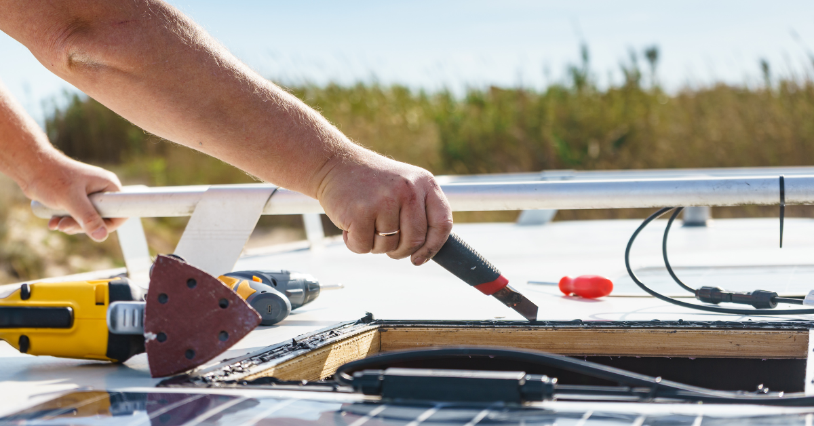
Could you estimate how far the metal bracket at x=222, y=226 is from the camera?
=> Close to 117.3 cm.
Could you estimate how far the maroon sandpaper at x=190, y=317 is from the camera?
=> Close to 75.0 cm.
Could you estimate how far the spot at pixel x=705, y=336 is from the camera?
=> Close to 86.7 cm.
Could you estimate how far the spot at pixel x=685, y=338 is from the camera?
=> Close to 86.8 cm.
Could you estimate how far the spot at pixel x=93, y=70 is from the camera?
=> Close to 82.3 cm.
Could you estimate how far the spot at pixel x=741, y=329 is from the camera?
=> Close to 86.1 cm.
